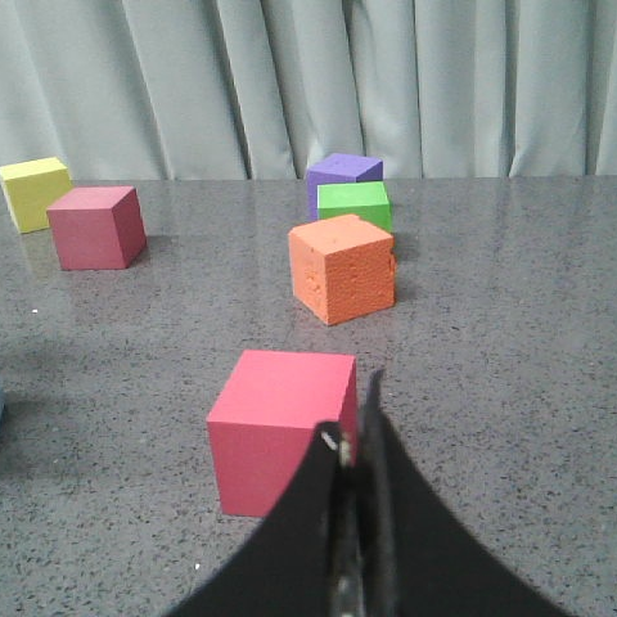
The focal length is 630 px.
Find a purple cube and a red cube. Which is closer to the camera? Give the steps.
Purple cube: pixel (338, 167), depth ≈ 63.7 cm
Red cube: pixel (95, 221), depth ≈ 56.6 cm
Comparison: 56.6 < 63.7
Answer: red cube
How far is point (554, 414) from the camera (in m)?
0.377
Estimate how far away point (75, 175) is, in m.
0.850
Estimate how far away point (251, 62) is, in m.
0.736
